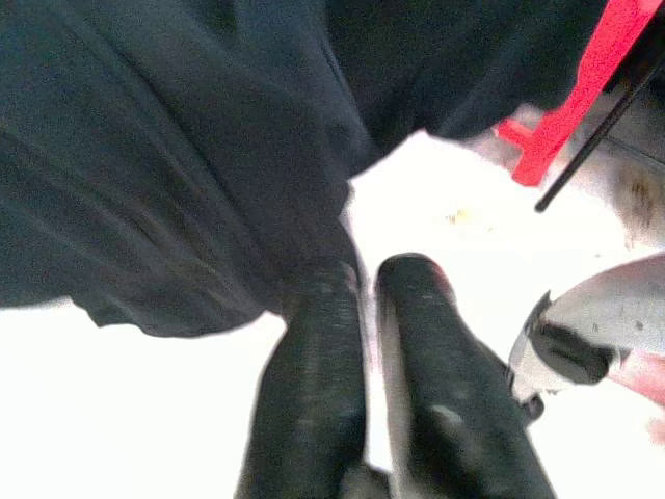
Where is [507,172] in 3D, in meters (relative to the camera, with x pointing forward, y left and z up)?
(0.967, -0.392, 0.176)

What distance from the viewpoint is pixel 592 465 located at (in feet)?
2.292

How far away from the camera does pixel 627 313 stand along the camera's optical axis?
1.120 feet

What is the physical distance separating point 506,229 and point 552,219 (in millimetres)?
108

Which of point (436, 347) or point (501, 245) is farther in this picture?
point (501, 245)

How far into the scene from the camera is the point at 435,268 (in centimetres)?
8.7

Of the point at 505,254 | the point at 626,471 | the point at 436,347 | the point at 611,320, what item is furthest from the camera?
the point at 505,254

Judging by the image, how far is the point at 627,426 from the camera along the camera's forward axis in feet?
2.382

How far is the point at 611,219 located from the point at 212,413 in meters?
0.909

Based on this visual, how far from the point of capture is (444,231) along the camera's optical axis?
0.909 metres

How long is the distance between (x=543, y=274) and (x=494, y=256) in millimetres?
105

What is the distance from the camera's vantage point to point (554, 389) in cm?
50.0

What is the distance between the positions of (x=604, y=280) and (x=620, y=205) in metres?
0.702

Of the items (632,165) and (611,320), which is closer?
(611,320)

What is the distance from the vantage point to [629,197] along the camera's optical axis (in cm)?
94.3

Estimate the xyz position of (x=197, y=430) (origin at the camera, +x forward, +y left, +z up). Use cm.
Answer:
(71.4, 23.9, -31.2)

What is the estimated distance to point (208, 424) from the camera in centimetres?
71.9

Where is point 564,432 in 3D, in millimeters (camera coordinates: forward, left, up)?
(718, -390, -318)

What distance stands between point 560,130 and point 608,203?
0.812 feet

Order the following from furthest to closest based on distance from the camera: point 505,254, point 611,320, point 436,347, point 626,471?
point 505,254 > point 626,471 > point 611,320 > point 436,347

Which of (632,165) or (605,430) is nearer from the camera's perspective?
(605,430)

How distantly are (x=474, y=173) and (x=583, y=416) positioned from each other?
1.767ft

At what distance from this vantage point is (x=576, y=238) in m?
0.896
